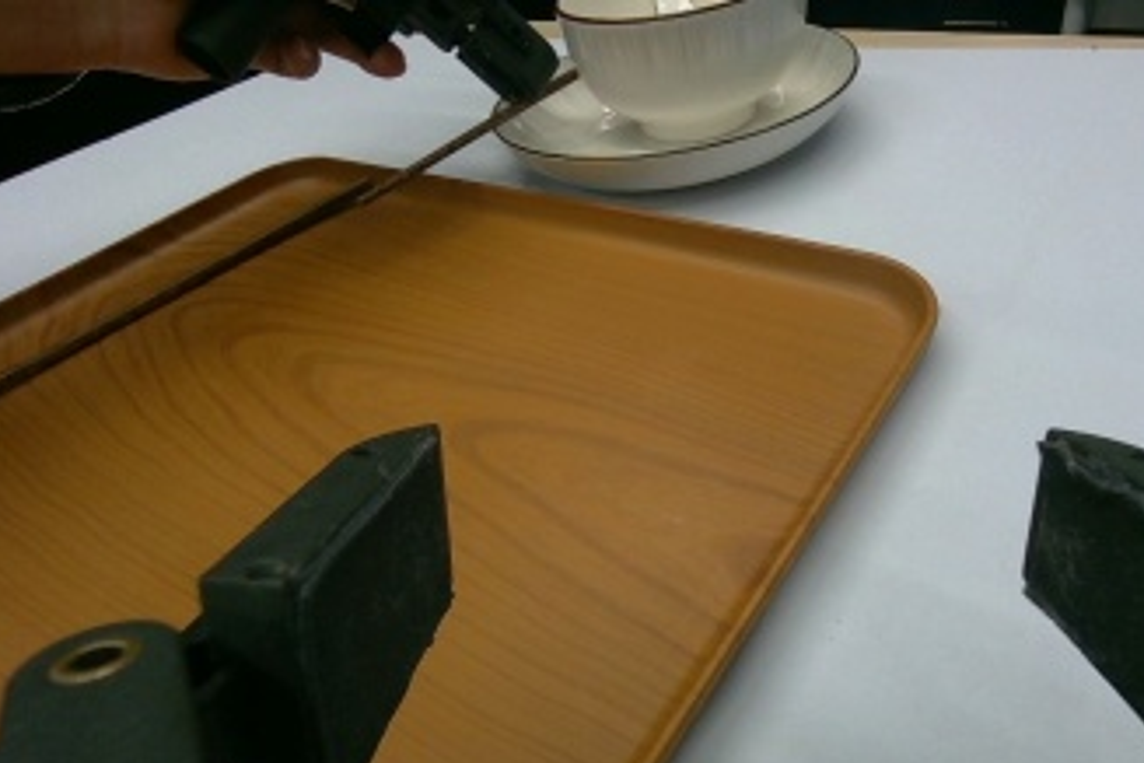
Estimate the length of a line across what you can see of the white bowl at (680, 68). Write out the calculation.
Physical span ≈ 8.8 cm
Edges: (582, 70), (781, 70)
Span in pixels = 781 - 582 = 199 px
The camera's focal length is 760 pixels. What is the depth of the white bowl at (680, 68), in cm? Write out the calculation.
Distance = focal length · physical span / span in pixels = 760 · 8.8 / 199 = 33.6 cm
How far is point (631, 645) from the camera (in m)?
0.175
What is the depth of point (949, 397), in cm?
22.4
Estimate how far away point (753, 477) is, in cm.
20.9
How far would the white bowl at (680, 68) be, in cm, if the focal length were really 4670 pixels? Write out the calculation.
Distance = focal length · physical span / span in pixels = 4670 · 8.8 / 199 = 206.5 cm
